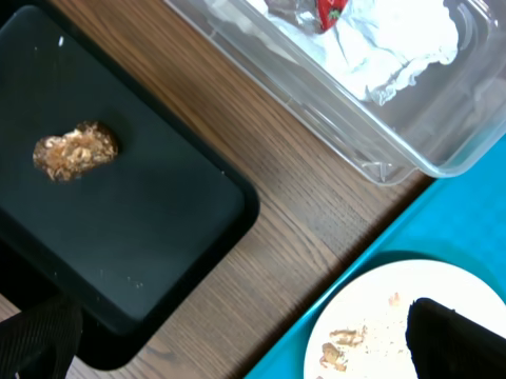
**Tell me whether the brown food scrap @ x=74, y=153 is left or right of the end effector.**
left

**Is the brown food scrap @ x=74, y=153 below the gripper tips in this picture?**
nope

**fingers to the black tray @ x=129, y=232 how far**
approximately 22.5 centimeters

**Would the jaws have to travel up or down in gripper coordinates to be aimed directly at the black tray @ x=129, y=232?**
down

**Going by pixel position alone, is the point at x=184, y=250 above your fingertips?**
yep

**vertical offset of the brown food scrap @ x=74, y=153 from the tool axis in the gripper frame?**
down: 2.1 centimeters

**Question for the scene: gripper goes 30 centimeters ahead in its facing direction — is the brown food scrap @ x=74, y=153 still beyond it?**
nope

